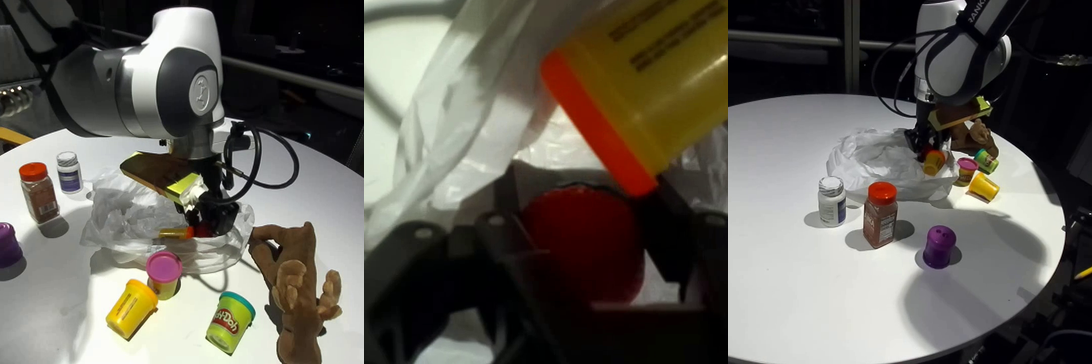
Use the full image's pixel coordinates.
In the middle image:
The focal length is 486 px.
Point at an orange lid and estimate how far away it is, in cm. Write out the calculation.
Location: (599, 120)
Opposite edges: (545, 59), (646, 193)
Size in the image = sqrt((646 - 545)^2 + (193 - 59)^2) = 168 px
Actual size ≈ 4.3 cm
Distance = focal length * actual size / size in the image = 486 * 4.3 / 168 = 12.4 cm
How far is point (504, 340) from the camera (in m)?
0.104
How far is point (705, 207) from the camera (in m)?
0.157
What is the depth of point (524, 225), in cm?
14.6
